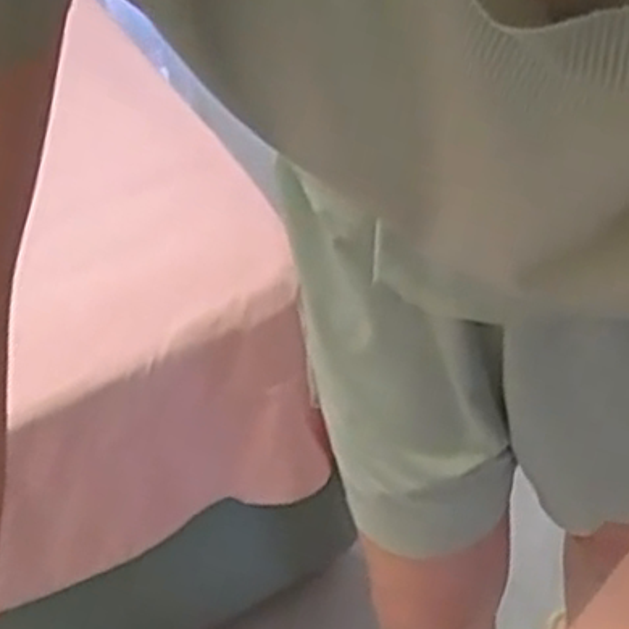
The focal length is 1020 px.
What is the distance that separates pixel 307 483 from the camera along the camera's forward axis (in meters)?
1.045

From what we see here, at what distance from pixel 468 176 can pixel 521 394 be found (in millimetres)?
334

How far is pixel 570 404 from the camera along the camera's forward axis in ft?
2.025

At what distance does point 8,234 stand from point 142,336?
0.544 m

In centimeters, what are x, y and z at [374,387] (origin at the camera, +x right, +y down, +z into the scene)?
(3.9, 4.7, 65.5)

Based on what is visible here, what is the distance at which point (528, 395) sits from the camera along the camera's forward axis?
637mm

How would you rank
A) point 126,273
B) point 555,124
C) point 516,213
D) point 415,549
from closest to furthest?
point 555,124
point 516,213
point 415,549
point 126,273

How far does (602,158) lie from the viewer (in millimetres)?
273

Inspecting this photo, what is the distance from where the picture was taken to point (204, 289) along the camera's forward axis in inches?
37.13

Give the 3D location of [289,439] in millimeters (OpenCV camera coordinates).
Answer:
(-25, 124, 1008)

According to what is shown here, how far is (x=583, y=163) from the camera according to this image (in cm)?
28.0

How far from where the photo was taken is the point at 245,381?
95.2 centimetres

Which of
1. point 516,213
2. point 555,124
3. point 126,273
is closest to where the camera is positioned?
point 555,124

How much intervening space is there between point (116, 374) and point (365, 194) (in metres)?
0.548

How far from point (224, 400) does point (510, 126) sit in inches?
26.99

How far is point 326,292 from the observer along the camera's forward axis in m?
0.639

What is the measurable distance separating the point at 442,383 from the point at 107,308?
1.189 ft

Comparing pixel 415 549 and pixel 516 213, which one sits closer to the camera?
pixel 516 213

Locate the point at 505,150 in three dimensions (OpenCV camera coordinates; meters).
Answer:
(0.056, -0.047, 0.302)

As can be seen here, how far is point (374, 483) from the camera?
2.264ft

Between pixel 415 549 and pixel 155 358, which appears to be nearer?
pixel 415 549

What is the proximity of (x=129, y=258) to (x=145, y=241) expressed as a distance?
0.023m

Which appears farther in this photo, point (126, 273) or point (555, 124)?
point (126, 273)
